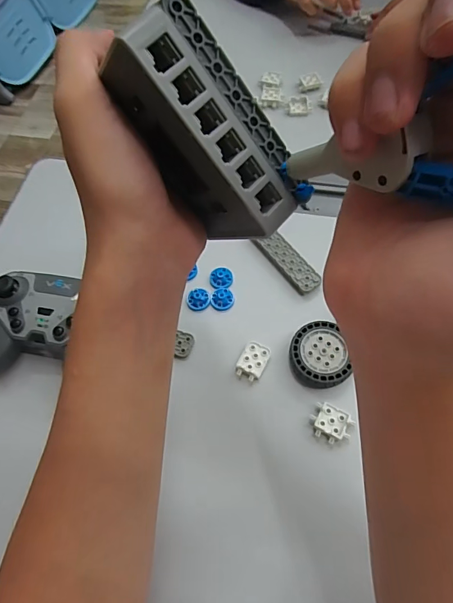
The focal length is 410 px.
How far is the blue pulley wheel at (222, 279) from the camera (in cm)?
43.8
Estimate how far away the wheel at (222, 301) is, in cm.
42.8
